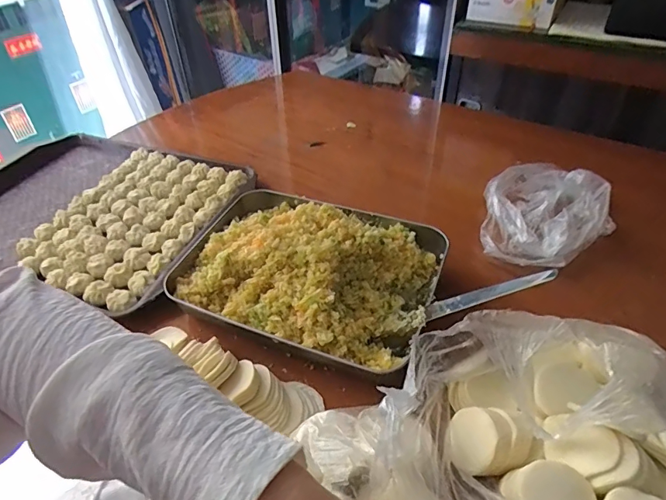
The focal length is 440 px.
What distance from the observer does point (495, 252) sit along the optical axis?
511 mm

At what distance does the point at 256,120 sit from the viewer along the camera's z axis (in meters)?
0.880

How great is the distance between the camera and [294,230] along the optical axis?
1.492 ft

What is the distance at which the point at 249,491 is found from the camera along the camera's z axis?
0.613ft

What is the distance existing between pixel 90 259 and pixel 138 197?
0.413 feet

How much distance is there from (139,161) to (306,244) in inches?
15.01

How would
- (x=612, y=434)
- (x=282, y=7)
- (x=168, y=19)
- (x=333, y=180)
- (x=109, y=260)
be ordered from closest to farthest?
1. (x=612, y=434)
2. (x=109, y=260)
3. (x=333, y=180)
4. (x=282, y=7)
5. (x=168, y=19)

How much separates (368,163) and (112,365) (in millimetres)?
517

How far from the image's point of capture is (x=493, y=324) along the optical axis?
0.335 meters

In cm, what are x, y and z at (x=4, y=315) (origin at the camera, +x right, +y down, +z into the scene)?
(-17.9, 3.6, 22.7)

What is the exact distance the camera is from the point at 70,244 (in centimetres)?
52.2

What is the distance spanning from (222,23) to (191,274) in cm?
110.2

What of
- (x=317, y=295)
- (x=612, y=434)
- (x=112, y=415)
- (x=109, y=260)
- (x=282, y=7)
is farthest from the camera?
(x=282, y=7)

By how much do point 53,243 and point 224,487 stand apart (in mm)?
470

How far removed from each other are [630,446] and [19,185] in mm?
802

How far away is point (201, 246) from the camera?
48.2 cm

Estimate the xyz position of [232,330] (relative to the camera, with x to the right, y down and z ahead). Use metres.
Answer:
(-0.102, 0.082, 0.446)

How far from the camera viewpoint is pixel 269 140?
2.912 feet

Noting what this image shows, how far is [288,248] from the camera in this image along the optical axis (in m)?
0.432

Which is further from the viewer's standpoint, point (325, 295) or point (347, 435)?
point (325, 295)

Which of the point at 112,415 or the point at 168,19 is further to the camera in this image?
the point at 168,19

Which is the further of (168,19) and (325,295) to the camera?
(168,19)

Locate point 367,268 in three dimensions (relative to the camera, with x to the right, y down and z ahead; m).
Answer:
(0.034, 0.019, 0.455)
